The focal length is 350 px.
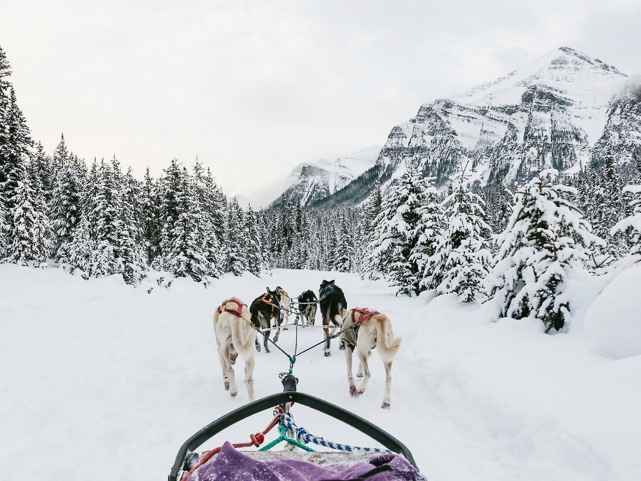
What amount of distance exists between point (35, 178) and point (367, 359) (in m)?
35.5

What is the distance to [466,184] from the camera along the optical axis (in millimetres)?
14747

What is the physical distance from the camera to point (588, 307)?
24.9ft

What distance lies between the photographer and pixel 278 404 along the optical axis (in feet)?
6.82

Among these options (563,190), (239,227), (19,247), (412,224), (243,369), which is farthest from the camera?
(239,227)

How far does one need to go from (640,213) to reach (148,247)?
3798 cm

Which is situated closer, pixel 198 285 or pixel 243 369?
pixel 243 369

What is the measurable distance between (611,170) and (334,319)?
49.9 meters

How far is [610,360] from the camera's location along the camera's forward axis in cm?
591

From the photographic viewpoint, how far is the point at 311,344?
962 cm

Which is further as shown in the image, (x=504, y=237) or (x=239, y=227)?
(x=239, y=227)

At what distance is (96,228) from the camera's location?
83.1 ft

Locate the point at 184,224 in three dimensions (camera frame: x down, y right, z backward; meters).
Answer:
(-1.31, -11.19, -27.94)

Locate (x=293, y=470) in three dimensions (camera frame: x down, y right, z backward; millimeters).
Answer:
(911, -111, -1400)

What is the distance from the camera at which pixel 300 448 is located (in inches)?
99.4

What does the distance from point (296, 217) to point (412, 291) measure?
60460 mm

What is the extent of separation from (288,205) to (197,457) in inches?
2725

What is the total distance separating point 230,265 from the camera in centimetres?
4100

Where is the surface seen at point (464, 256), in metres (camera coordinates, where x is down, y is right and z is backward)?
(0.58, 5.16, -13.45)

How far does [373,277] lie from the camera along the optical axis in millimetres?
26108

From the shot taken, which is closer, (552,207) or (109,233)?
(552,207)

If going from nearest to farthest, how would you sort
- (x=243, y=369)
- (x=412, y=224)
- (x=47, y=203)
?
(x=243, y=369)
(x=412, y=224)
(x=47, y=203)

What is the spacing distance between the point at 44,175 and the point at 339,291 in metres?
39.3
